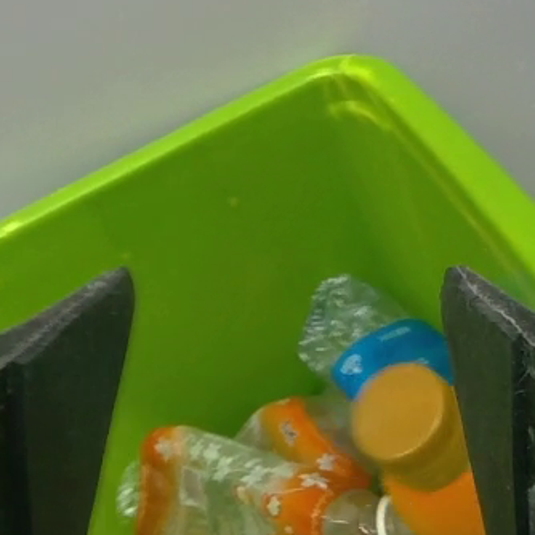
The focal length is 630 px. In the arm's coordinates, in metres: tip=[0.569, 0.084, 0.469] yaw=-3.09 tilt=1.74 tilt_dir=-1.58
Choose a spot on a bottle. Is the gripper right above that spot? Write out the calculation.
Bottle: at (359, 332)
Spot straight below the gripper: (435, 530)
Gap right in the picture ≈ -0.041 m
Gap up in the picture ≈ 0.151 m
Picture right, in the arm's axes = (cos(yaw), sin(yaw)) = (cos(-3.09), sin(-3.09)) = (-0.999, -0.052)
Picture up, in the arm's axes = (-sin(yaw), cos(yaw)) = (0.052, -0.999)
Move = gap right · picture right + gap up · picture up = -0.041 · (-0.999, -0.052) + 0.151 · (0.052, -0.999) = (0.049, -0.149) m
Goal = tip + move = (0.569, 0.084) + (0.049, -0.149) = (0.618, -0.065) m
Distance to move = √(0.049² + (-0.149)²) = 0.157 m
Lined up (within 0.02 m)? 0.157 ≥ 0.02, so no
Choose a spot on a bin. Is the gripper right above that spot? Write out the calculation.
Bin: at (333, 172)
Spot straight below the gripper: (435, 530)
Gap right in the picture ≈ -0.026 m
Gap up in the picture ≈ 0.203 m
Picture right, in the arm's axes = (cos(yaw), sin(yaw)) = (cos(-3.09), sin(-3.09)) = (-0.999, -0.052)
Picture up, in the arm's axes = (-sin(yaw), cos(yaw)) = (0.052, -0.999)
Move = gap right · picture right + gap up · picture up = -0.026 · (-0.999, -0.052) + 0.203 · (0.052, -0.999) = (0.037, -0.201) m
Goal = tip + move = (0.569, 0.084) + (0.037, -0.201) = (0.606, -0.117) m
Distance to move = √(0.037² + (-0.201)²) = 0.204 m
Lined up (within 0.02 m)? 0.204 ≥ 0.02, so no
